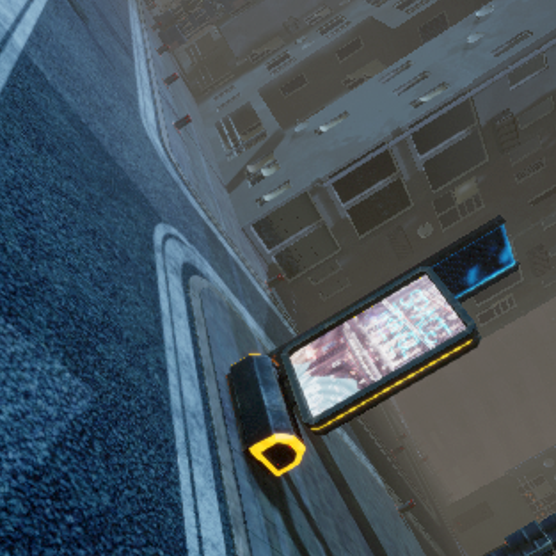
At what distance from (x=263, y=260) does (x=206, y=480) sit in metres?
14.7

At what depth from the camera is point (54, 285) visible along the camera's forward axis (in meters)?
5.61

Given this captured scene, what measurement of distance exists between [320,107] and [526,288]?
12.5 meters

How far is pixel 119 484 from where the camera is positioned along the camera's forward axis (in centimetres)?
447

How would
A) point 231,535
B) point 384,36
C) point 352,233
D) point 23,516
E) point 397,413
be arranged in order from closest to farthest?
point 23,516, point 231,535, point 352,233, point 384,36, point 397,413

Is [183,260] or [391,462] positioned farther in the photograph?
[391,462]

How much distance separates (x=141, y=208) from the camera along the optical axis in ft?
32.7

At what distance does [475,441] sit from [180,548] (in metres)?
53.9

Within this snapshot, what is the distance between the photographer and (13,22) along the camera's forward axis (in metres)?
9.69

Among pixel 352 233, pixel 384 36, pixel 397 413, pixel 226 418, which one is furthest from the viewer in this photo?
pixel 397 413

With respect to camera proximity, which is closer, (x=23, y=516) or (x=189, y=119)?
(x=23, y=516)

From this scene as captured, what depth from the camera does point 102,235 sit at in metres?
7.56

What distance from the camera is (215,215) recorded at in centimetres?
1629

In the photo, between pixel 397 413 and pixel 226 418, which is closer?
pixel 226 418

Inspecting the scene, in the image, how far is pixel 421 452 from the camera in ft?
147

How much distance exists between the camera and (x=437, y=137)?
1953 cm

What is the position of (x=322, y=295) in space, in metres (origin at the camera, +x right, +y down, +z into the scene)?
(1.94, 0.89, 23.68)

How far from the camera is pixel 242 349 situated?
1033 cm

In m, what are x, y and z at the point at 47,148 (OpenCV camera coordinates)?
(-2.75, -1.48, 7.69)

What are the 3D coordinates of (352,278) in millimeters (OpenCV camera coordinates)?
(3142, 153, 23345)

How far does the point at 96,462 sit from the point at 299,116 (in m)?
24.9

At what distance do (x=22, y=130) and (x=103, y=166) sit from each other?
7.21ft

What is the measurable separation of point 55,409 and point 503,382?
5130cm
